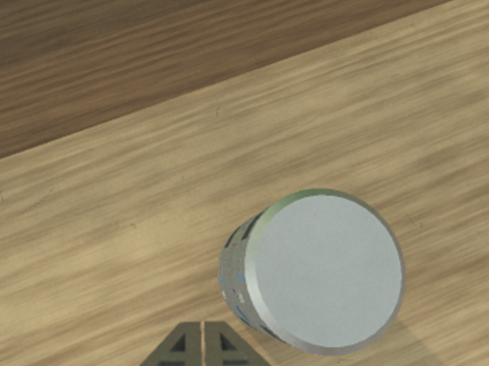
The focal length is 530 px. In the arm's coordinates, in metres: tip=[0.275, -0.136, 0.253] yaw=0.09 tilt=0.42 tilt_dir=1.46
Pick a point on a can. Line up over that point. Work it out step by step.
Can: pixel (315, 272)
Going straight down, the gripper lands at: (170, 303)
Error right in the image ≈ 0.061 m
Error up in the image ≈ 0.015 m
Image right, in the arm's axes = (cos(yaw), sin(yaw)) = (cos(0.09), sin(0.09)) = (0.996, 0.090)
Image up, in the arm's axes = (-sin(yaw), cos(yaw)) = (-0.090, 0.996)
Move = error right × image right + error up × image up = 0.061 × (0.996, 0.090) + 0.015 × (-0.090, 0.996) = (0.059, 0.020) m
New position = tip + move = (0.275, -0.136) + (0.059, 0.020) = (0.334, -0.116) m
Length of the move = √(0.059² + 0.020²) = 0.062 m
Lined up to begin with (within 0.02 m)? 0.062 ≥ 0.02, so no
